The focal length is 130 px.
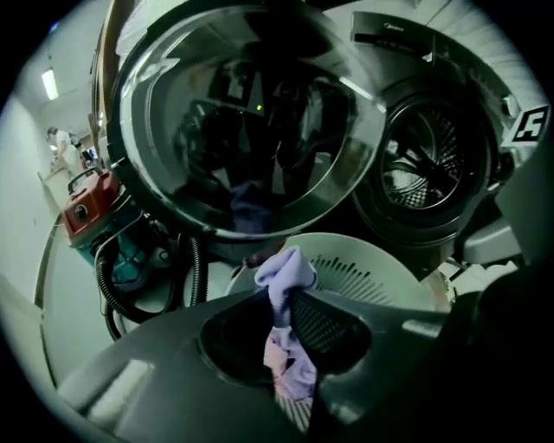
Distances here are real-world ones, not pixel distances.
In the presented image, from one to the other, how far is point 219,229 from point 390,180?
17.57 inches

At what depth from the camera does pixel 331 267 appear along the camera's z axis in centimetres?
29.5

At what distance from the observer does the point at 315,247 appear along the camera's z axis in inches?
10.25

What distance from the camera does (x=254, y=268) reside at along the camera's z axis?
0.695 feet

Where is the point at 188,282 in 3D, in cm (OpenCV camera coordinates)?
(-33.6, 22.2, 41.1)

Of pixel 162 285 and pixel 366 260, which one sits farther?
pixel 162 285

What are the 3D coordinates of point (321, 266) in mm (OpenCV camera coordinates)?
(106, 102, 297)

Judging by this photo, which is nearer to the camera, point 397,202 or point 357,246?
point 357,246

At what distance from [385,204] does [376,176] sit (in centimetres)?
9.5

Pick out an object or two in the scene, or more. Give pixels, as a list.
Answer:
- purple garment (286, 272)

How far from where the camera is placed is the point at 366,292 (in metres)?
0.259

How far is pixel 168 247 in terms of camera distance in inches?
17.72

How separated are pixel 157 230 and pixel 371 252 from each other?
0.803m

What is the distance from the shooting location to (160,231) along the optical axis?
0.508 m

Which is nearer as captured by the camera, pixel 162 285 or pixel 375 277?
pixel 375 277

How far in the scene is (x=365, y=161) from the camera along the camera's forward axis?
0.507 ft

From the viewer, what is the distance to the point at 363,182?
331 mm

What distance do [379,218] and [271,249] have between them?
36.7cm
